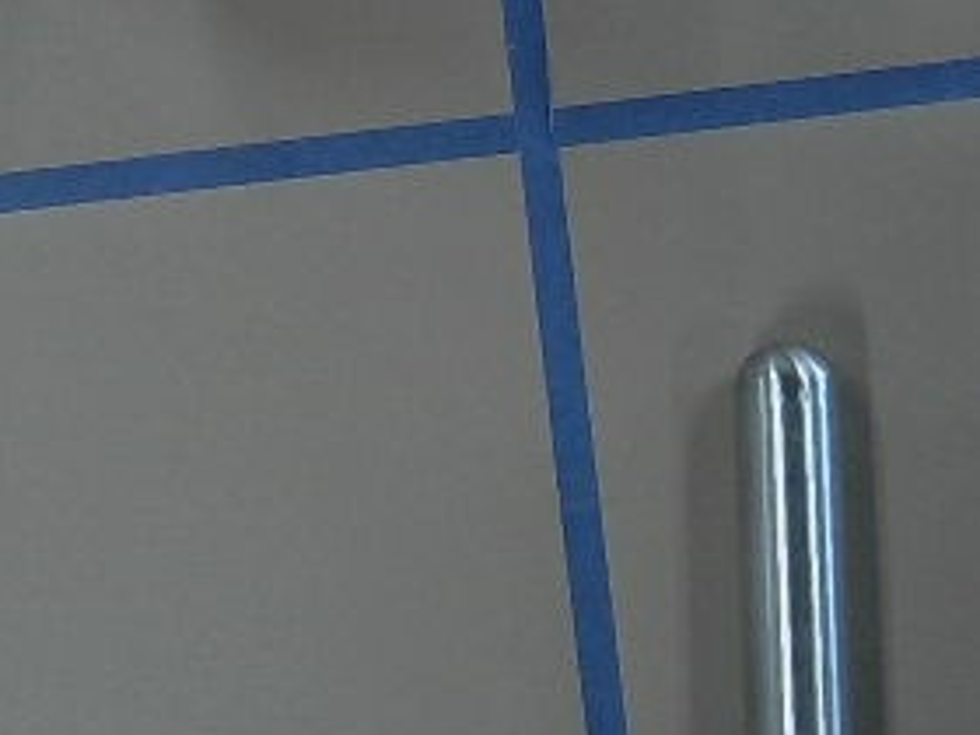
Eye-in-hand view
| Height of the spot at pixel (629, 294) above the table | 0.000 m |
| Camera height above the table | 0.403 m |
